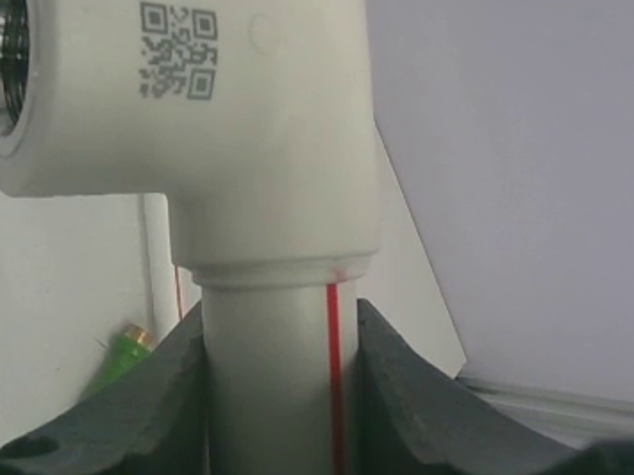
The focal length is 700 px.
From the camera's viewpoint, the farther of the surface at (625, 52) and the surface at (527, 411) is the surface at (527, 411).
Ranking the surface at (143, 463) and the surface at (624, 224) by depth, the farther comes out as the surface at (624, 224).
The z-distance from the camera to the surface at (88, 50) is 80 mm.
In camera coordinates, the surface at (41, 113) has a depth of 81 mm.
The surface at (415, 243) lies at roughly 747 mm from the camera.
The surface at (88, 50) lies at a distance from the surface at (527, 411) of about 754 mm.
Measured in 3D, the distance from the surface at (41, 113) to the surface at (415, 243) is 680 mm.
